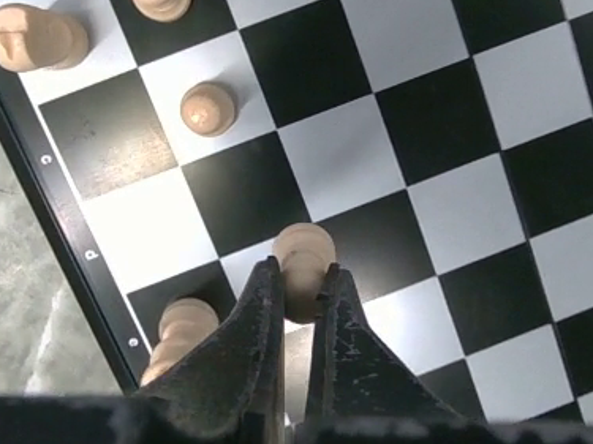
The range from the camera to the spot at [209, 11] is 7.9 inches.
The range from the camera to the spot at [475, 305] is 8.9 inches.
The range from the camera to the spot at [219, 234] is 8.5 inches.
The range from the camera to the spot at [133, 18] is 7.9 inches.
